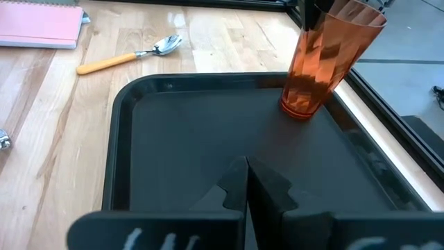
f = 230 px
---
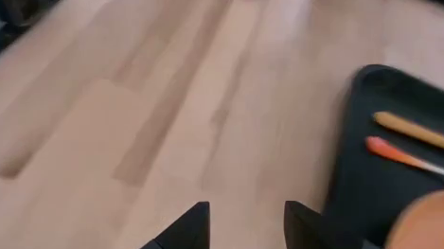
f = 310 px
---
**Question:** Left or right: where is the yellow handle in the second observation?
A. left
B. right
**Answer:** B

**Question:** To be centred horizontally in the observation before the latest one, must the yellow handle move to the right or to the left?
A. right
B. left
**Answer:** A

